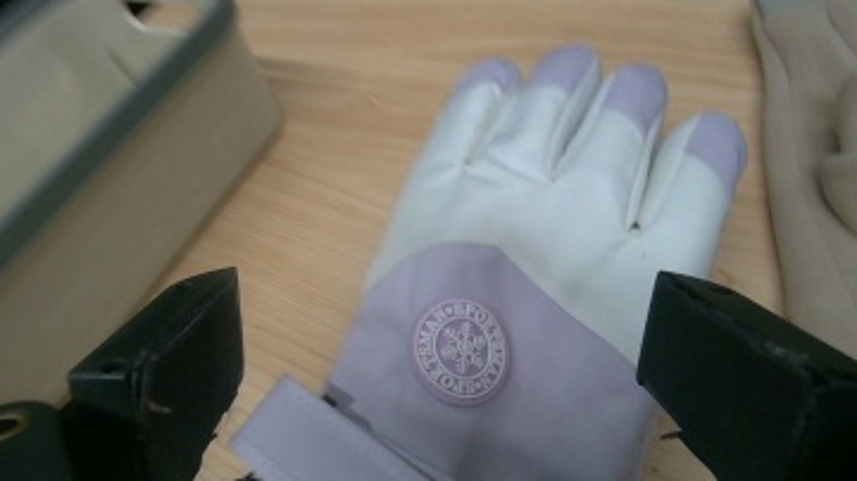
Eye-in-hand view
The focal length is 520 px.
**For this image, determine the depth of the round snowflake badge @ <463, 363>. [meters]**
0.144 meters

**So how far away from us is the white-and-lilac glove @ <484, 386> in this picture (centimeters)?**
14.1 centimeters

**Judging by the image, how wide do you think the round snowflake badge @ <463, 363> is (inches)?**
1.0 inches

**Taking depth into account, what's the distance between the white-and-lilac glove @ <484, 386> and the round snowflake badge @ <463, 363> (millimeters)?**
9 millimeters

